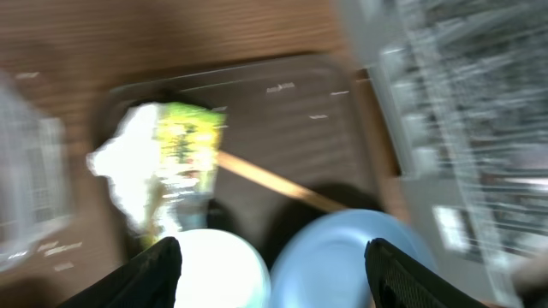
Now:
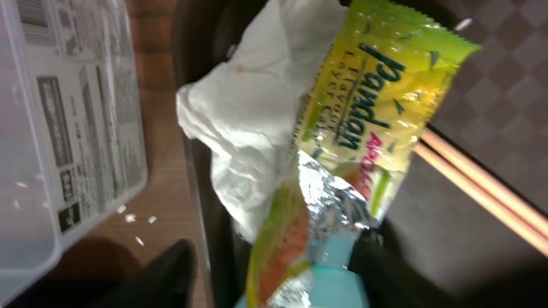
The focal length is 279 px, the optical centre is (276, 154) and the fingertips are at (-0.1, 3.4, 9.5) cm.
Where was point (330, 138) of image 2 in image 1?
[173, 161]
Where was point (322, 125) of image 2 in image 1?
[168, 155]
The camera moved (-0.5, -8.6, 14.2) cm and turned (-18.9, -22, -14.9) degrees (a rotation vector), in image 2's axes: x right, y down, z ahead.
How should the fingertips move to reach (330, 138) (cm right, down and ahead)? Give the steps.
Same point in image 1: (173, 161)
Lens distortion: small
Without the rotation = (173, 161) rotated by (18.9, 22, 14.9) degrees = (296, 55)
Shift in y = 55 − 138 = -83 px
Pixels from centre = 55 − 154 = -99 px
Depth = (focal length × move down − pixels from centre × move ahead) / shift = (279 × (-8.6) − (-99) × 14.2) / (-83) = (-2399.4 − (-1405.8)) / (-83) = -993.6 / (-83) = 12.0 cm
Right of the camera = (x − centre x) × depth / focal length = (330 − 276) × 12.0 / 279 = 2.3 cm
Down from the camera = (y − centre y) × depth / focal length = (138 − 154) × 12.0 / 279 = -0.7 cm
Offset = (right, down, depth) − fingertips = (2.3, -0.7, 12.0) − (-0.1, 3.4, 9.5) = (2.4, -4.1, 2.5) cm
Between the fingers? no
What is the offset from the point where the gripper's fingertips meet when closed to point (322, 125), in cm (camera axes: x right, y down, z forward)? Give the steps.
Same point in image 1: (168, 155)
Lens distortion: small
Without the rotation = (168, 155) rotated by (18.9, 22, 14.9) degrees = (292, 48)
Shift in y = 48 − 125 = -77 px
Pixels from centre = 48 − 154 = -106 px
Depth = (focal length × move down − pixels from centre × move ahead) / shift = (279 × (-8.6) − (-106) × 14.2) / (-77) = (-2399.4 − (-1505.2)) / (-77) = -894.2 / (-77) = 11.6 cm
Right of the camera = (x − centre x) × depth / focal length = (322 − 276) × 11.6 / 279 = 1.9 cm
Down from the camera = (y − centre y) × depth / focal length = (125 − 154) × 11.6 / 279 = -1.2 cm
Offset = (right, down, depth) − fingertips = (1.9, -1.2, 11.6) − (-0.1, 3.4, 9.5) = (2.0, -4.6, 2.1) cm
Between the fingers? no
